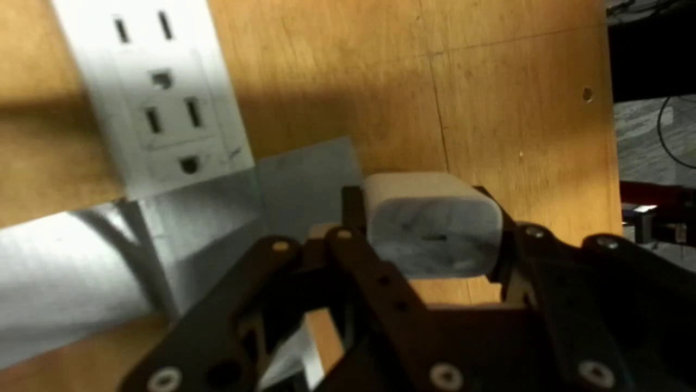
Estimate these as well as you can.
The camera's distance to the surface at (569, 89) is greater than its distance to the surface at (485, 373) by 18 cm.
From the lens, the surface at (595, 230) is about 29 cm away.
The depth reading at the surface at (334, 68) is 19 cm.
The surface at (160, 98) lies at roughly 16 cm from the camera.
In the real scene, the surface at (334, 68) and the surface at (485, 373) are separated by 15 cm, point to point.
